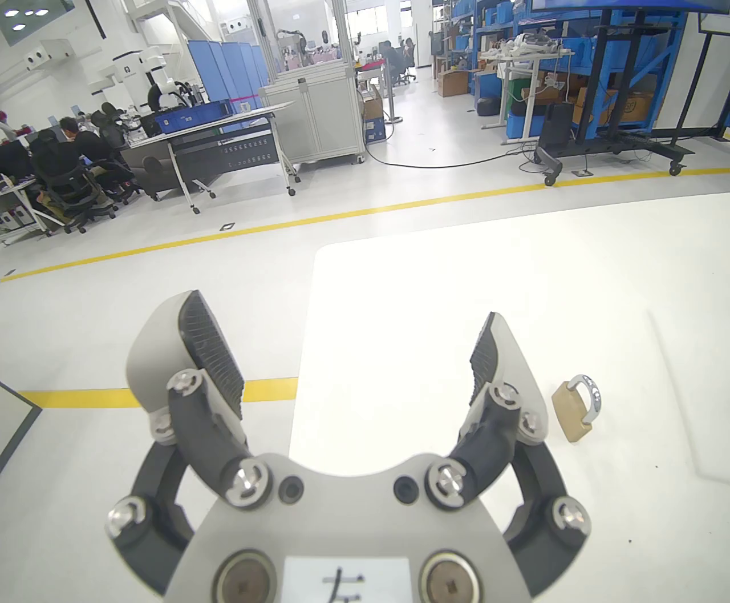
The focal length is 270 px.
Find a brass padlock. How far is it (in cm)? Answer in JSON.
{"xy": [568, 405], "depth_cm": 23.9}
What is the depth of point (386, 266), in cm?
45.3
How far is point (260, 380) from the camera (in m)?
1.188
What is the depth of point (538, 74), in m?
2.496
